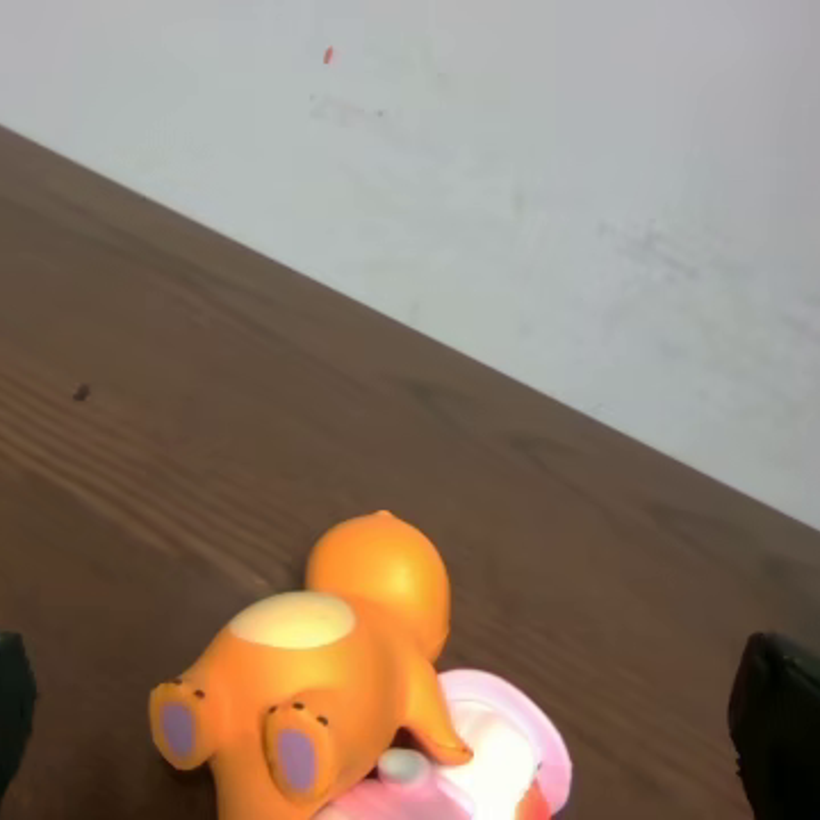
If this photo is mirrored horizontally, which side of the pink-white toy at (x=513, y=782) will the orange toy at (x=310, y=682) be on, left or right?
right

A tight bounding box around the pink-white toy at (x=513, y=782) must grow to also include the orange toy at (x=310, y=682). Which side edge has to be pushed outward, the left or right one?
left

